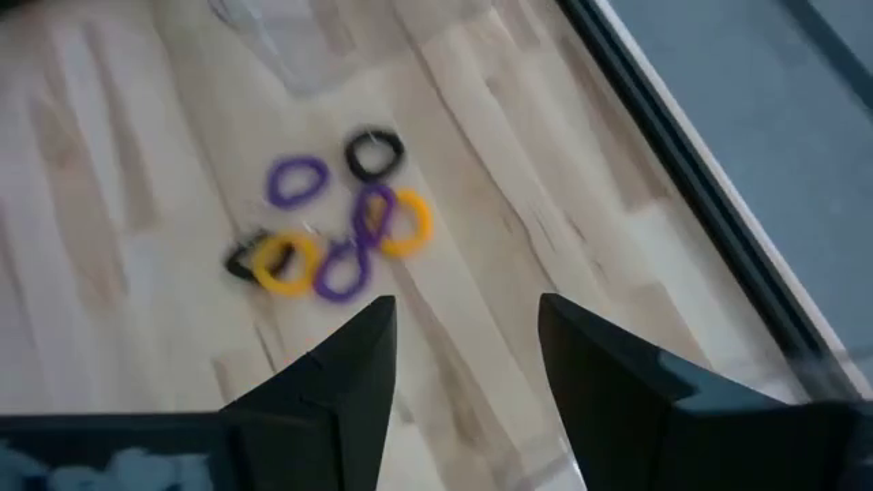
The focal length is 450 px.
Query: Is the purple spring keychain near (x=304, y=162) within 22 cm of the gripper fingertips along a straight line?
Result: nope
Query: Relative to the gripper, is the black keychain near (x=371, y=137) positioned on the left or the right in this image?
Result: left
